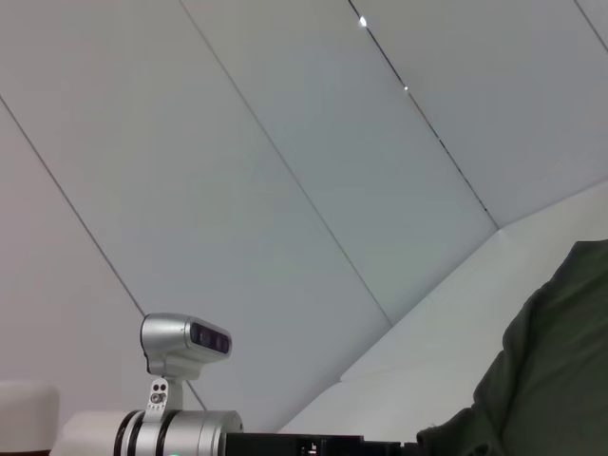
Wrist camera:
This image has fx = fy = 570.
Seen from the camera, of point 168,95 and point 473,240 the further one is point 473,240.
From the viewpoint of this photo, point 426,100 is 128.0cm away.
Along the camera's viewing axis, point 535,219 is 114.6cm out.
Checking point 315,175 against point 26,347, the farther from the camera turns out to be point 315,175.
